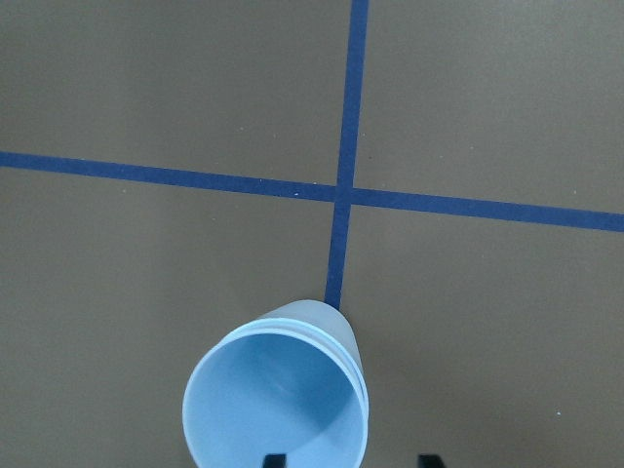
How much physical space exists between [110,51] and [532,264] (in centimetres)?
28.8

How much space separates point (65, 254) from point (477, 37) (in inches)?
11.42

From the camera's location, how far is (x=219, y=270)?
286 millimetres

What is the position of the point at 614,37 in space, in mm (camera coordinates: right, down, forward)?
(165, -106, 243)

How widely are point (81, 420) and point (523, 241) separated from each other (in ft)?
1.020

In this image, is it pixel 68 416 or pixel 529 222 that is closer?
pixel 529 222

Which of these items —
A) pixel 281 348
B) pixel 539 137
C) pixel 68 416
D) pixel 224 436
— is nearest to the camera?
pixel 224 436

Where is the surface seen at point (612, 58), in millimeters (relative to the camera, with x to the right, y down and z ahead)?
(164, -95, 244)

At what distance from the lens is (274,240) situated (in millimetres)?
279

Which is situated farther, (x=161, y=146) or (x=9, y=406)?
(x=9, y=406)

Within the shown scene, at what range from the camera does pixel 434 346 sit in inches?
10.65

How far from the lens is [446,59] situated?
0.841 feet

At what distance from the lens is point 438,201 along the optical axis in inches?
10.37

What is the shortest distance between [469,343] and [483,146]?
116mm

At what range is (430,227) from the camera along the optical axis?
26.5 centimetres

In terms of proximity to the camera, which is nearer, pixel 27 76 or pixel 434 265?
pixel 434 265

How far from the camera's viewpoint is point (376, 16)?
0.260 metres

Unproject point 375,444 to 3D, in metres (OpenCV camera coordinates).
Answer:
(0.040, 0.132, 0.281)

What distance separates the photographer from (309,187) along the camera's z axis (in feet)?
0.897

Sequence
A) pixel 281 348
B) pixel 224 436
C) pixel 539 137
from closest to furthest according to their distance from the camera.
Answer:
pixel 224 436 < pixel 539 137 < pixel 281 348

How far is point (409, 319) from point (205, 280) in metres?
0.130

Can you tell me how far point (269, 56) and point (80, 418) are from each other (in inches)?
10.74

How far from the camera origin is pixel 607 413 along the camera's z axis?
0.852 ft
